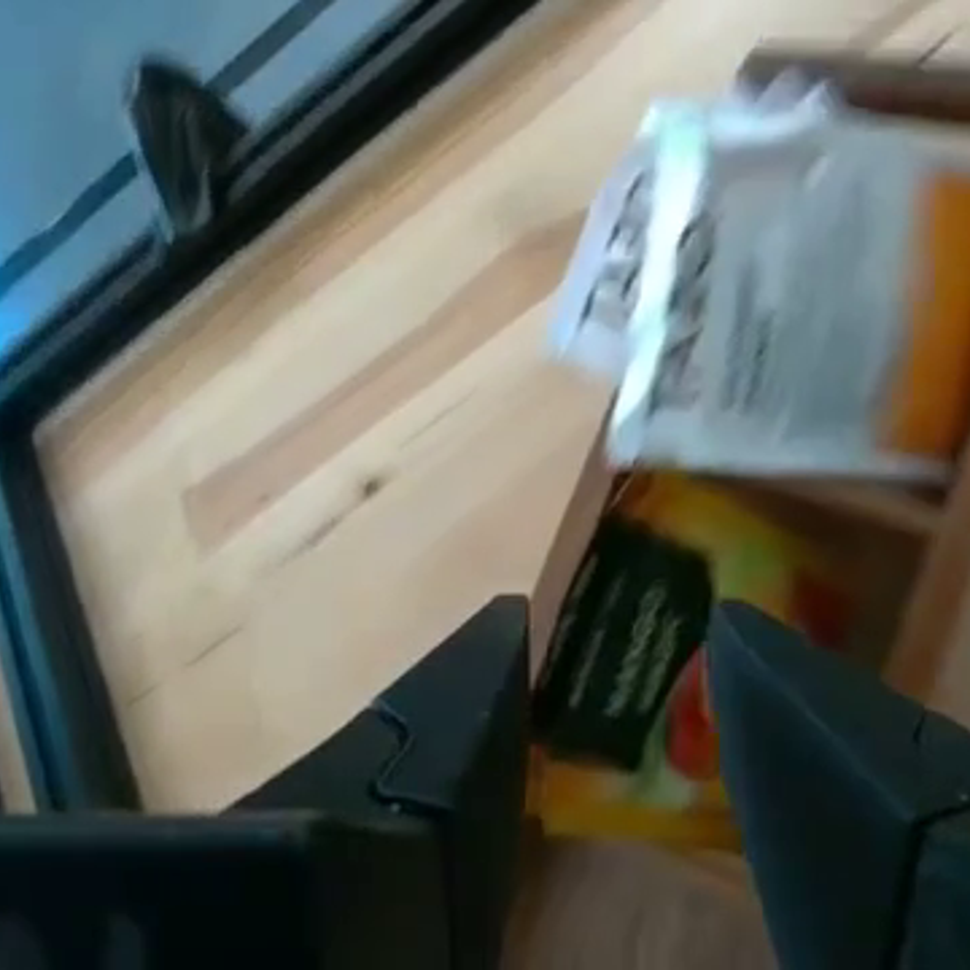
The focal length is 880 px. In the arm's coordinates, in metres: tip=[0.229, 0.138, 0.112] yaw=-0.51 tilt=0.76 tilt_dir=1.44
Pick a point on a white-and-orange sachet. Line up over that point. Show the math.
White-and-orange sachet: at (790, 281)
Where the gripper would land: (752, 721)
Gap right in the picture ≈ 0.022 m
Gap up in the picture ≈ 0.069 m
Picture right, in the arm's axes = (cos(yaw), sin(yaw)) = (cos(-0.51), sin(-0.51)) = (0.873, -0.488)
Picture up, in the arm's axes = (-sin(yaw), cos(yaw)) = (0.488, 0.873)
Move = gap right · picture right + gap up · picture up = 0.022 · (0.873, -0.488) + 0.069 · (0.488, 0.873) = (0.053, 0.050) m
Target = tip + move = (0.229, 0.138) + (0.053, 0.050) = (0.282, 0.188) m
Distance to move = √(0.053² + 0.050²) = 0.073 m
Lined up to begin with (within 0.02 m)? 0.073 ≥ 0.02, so no
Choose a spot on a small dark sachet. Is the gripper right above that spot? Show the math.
Small dark sachet: at (621, 648)
Where the gripper would land: (752, 721)
Gap right in the picture ≈ -0.016 m
Gap up in the picture ≈ 0.010 m
Picture right, in the arm's axes = (cos(yaw), sin(yaw)) = (cos(-0.51), sin(-0.51)) = (0.873, -0.488)
Picture up, in the arm's axes = (-sin(yaw), cos(yaw)) = (0.488, 0.873)
Move = gap right · picture right + gap up · picture up = -0.016 · (0.873, -0.488) + 0.010 · (0.488, 0.873) = (-0.009, 0.017) m
Target = tip + move = (0.229, 0.138) + (-0.009, 0.017) = (0.220, 0.155) m
Distance to move = √((-0.009)² + 0.017²) = 0.019 m
Lined up (within 0.02 m)? 0.019 < 0.02, so yes
